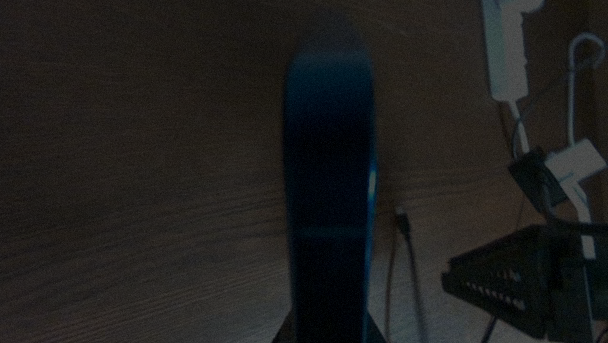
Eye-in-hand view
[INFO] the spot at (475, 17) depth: 46.2 cm.
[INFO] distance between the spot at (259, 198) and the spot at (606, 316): 24.2 cm.
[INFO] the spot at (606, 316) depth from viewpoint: 23.1 cm.
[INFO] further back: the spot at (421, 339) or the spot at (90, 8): The spot at (421, 339).
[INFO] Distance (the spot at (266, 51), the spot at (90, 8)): 10.6 cm.
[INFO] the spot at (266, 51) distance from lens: 27.5 cm.
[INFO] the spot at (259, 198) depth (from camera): 26.2 cm.
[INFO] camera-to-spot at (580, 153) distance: 23.9 cm.
